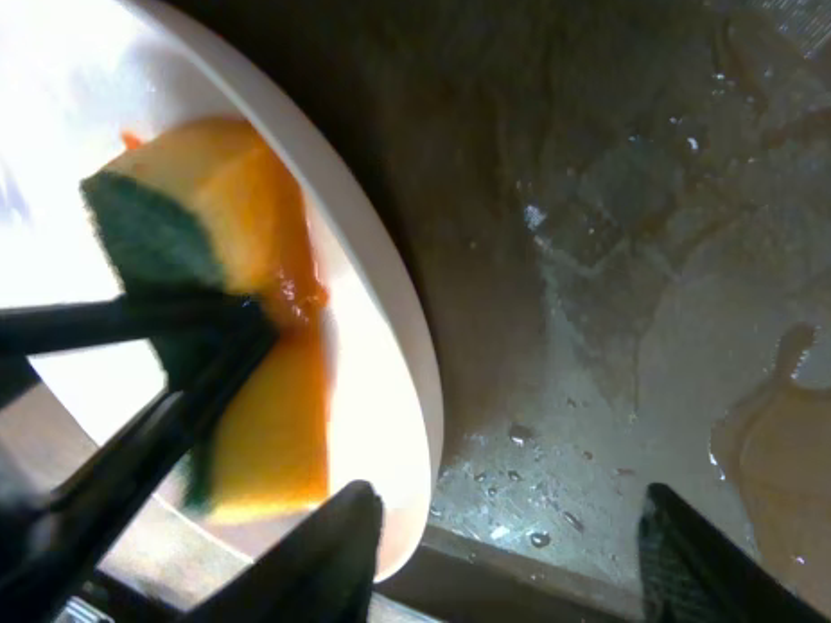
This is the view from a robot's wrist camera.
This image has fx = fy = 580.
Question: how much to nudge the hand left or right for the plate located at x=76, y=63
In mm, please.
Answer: Left 111 millimeters

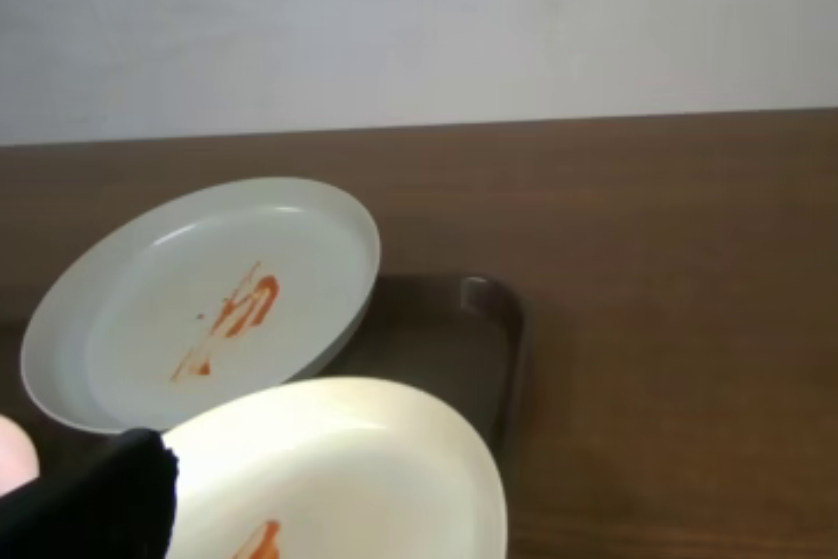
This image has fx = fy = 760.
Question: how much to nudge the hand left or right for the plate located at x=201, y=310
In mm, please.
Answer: Left 182 millimeters

